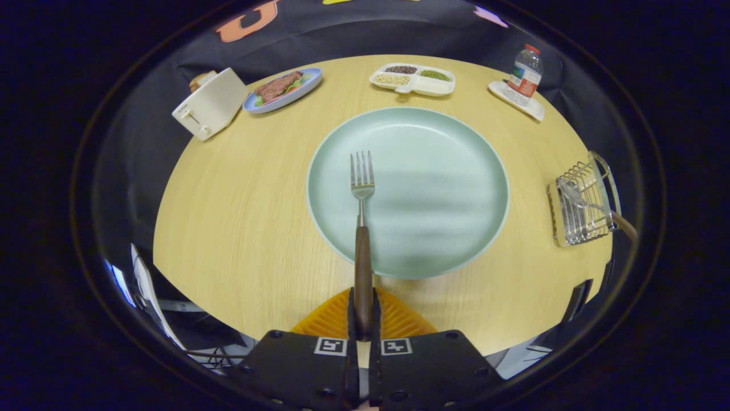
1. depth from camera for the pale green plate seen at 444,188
roughly 0.177 meters
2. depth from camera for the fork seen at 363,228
roughly 0.153 meters
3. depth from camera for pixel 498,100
roughly 0.239 meters
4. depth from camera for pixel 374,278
roughly 0.158 meters
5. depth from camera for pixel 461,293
roughly 0.140 meters
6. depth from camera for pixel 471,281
roughly 0.142 meters
